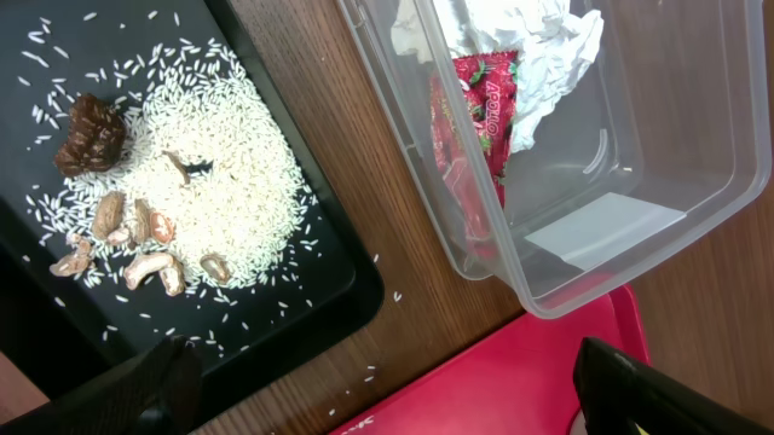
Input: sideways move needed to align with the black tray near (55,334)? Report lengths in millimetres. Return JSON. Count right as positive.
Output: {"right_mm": -195}
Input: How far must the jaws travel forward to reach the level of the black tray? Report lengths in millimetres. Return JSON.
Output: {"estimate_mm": 103}
